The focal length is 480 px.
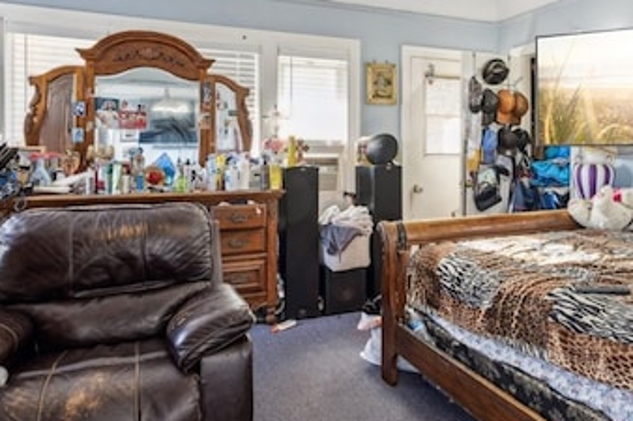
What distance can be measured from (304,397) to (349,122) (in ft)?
8.11

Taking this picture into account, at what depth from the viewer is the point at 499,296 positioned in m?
1.86

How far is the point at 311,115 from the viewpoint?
13.8 feet

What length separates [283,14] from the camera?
4061 millimetres

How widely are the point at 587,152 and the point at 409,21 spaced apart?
2.03m

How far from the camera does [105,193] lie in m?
3.36

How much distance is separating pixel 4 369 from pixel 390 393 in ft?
5.50

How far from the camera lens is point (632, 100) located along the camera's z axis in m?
3.05

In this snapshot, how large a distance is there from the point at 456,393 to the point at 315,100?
2.79m

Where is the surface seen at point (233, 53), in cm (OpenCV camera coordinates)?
(-67, -132, 394)

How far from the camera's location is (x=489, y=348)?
1.97 m

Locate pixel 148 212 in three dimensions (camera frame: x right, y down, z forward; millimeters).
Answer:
(-768, -7, 2368)

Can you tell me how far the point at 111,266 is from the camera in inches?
88.8

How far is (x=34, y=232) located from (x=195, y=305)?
815 millimetres

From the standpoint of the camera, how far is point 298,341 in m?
3.30

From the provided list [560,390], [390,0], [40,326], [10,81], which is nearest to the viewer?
[560,390]

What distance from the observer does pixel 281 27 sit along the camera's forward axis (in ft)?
13.3

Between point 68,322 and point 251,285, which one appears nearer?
point 68,322

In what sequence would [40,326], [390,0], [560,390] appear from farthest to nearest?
[390,0]
[40,326]
[560,390]

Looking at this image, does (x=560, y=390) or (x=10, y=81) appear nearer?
(x=560, y=390)

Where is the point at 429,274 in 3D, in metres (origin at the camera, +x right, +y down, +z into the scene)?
(0.56, 0.30, 2.33)

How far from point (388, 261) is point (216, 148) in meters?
1.99
